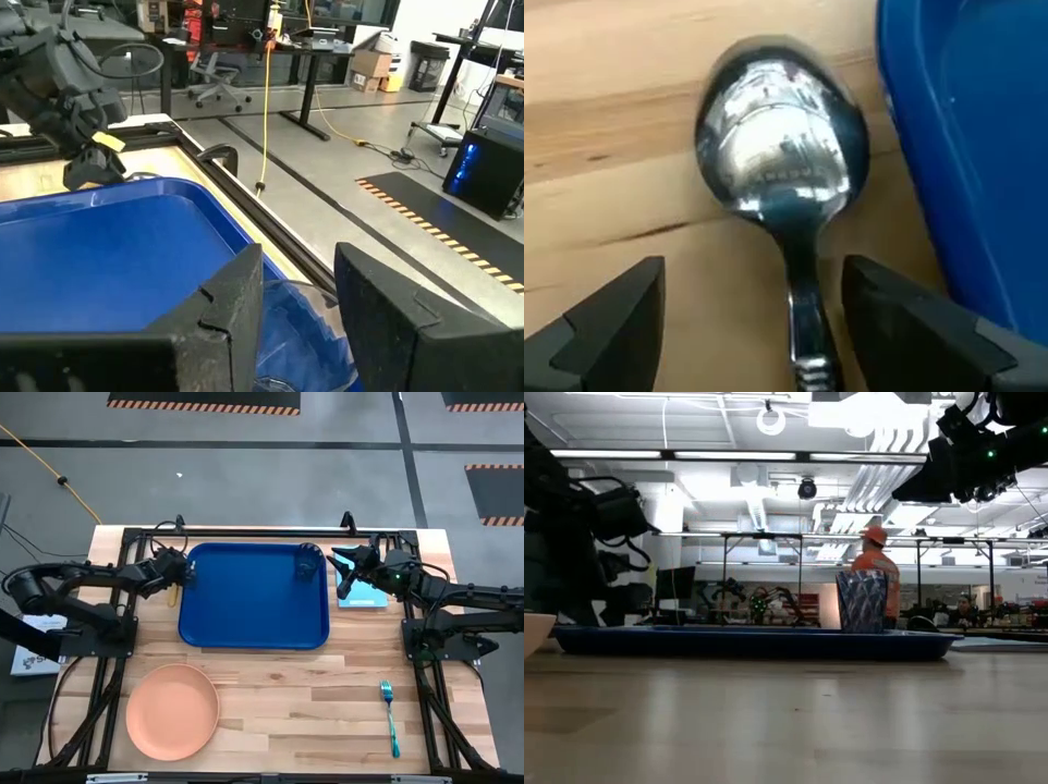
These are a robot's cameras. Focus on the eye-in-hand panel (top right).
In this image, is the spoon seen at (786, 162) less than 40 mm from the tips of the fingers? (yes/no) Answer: Yes.
